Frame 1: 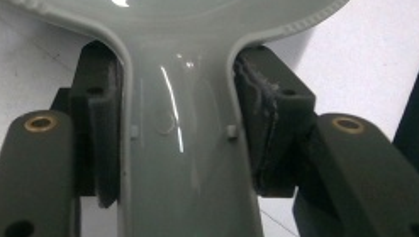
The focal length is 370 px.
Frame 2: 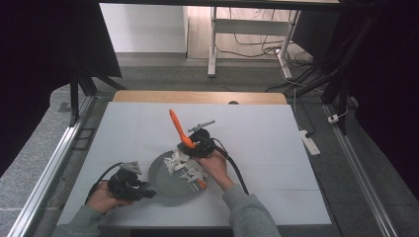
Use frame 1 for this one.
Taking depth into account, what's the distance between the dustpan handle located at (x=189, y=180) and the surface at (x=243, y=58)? 36 mm
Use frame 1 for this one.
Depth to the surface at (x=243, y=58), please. 100 mm
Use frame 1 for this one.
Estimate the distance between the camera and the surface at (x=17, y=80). 107 mm
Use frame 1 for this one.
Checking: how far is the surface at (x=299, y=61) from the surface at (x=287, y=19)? 43 mm
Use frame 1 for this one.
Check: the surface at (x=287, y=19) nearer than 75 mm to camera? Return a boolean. false
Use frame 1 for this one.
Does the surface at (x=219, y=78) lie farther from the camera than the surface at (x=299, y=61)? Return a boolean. false
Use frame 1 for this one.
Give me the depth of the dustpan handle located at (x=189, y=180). 87 mm
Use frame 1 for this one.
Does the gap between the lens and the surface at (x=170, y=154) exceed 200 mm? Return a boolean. false
